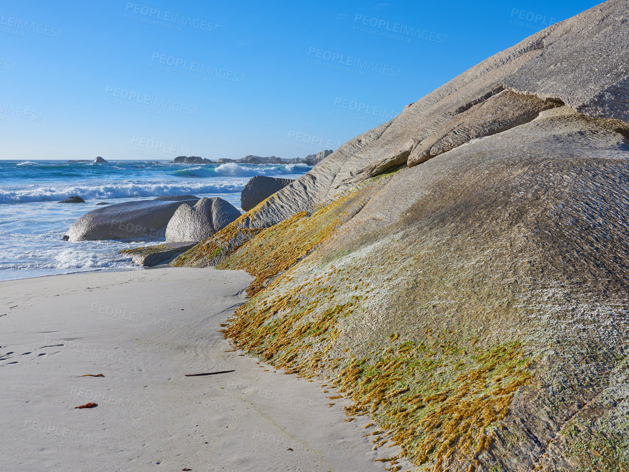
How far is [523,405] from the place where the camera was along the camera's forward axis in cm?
220

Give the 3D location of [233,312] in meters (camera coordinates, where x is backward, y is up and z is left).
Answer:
(-5.02, -0.85, 0.90)

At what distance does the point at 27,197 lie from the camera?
80.4 ft

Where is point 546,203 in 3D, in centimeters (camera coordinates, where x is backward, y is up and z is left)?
(-374, 27, -193)

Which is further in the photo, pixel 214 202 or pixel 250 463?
pixel 214 202

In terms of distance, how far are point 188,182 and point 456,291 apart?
34.0 metres

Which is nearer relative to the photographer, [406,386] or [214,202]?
[406,386]

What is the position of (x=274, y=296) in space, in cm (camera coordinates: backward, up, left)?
(-473, -63, 42)

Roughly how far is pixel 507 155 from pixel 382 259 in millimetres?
1896

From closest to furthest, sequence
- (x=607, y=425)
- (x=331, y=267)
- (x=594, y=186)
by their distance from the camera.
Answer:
(x=607, y=425) < (x=594, y=186) < (x=331, y=267)

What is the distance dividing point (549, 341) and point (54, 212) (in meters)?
19.9

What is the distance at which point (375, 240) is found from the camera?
462 cm

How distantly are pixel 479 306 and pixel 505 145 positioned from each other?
2.75 m

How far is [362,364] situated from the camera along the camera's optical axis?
310 cm

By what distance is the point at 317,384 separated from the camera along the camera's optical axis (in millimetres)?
3133

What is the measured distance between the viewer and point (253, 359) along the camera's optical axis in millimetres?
3795

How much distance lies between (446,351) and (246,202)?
9.72 meters

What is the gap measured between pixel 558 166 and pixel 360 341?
2.55m

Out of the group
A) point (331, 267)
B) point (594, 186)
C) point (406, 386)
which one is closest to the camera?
point (406, 386)

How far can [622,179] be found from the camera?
3.90 metres

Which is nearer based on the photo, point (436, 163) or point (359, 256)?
point (359, 256)

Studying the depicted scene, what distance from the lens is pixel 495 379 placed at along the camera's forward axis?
247 centimetres

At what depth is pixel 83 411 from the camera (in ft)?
9.18
